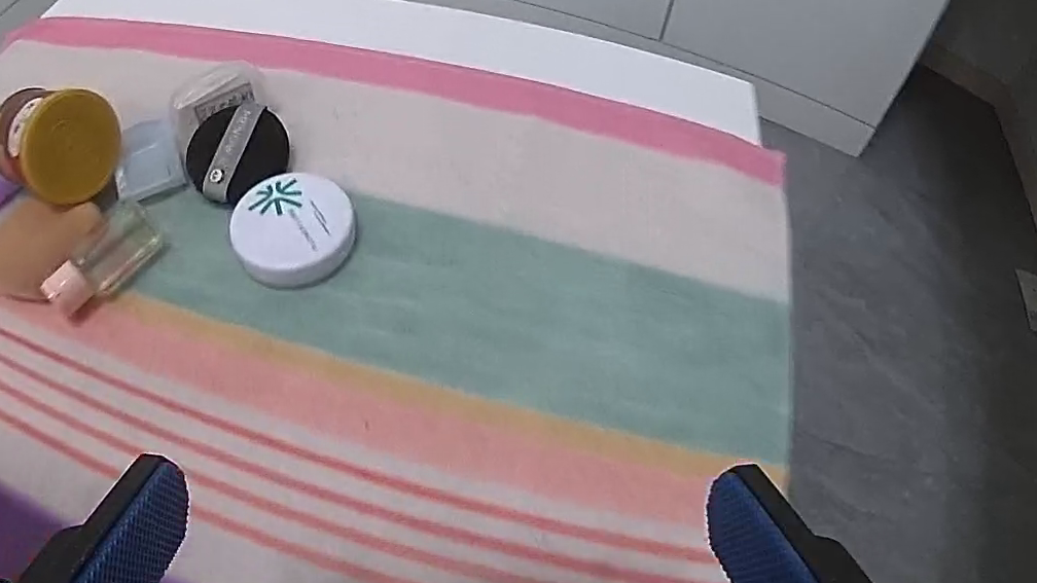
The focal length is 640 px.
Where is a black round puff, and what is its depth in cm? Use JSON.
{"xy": [236, 146], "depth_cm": 29.4}
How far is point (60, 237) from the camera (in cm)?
26.2
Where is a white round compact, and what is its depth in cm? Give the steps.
Location: (292, 230)
Edge pixels: (232, 249), (355, 212)
Size in the image = √((355 − 232)² + (249 − 212)²) = 128 px
True size ≈ 5.7 cm
Depth = focal length × true size ÷ size in the image = 640 × 5.7 ÷ 128 = 28.5 cm
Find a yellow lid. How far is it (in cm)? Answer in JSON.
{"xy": [56, 146], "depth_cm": 25.4}
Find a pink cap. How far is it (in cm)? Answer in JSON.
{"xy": [69, 288], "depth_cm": 24.5}
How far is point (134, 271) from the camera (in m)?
0.271
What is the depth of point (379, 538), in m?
0.215
